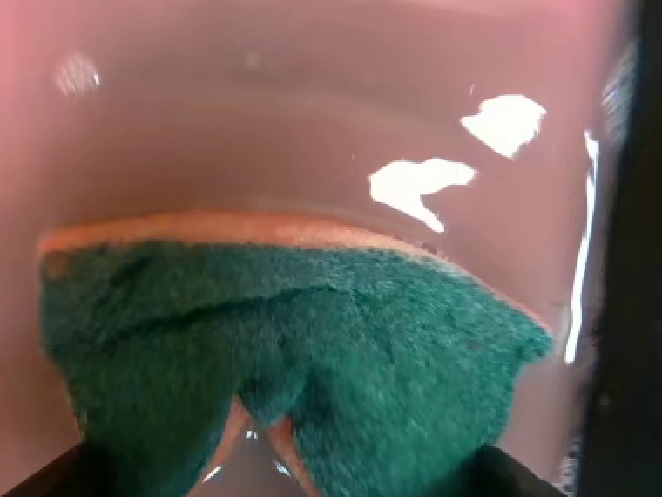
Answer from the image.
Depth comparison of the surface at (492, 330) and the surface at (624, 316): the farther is the surface at (624, 316).
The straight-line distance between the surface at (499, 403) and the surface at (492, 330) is 12 millimeters.
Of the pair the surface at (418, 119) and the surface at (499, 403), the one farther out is the surface at (418, 119).
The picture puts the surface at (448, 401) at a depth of 88 millimeters.
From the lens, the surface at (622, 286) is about 113 millimeters away.
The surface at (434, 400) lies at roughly 87 millimeters from the camera.
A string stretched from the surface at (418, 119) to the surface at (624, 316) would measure 55 millimeters.
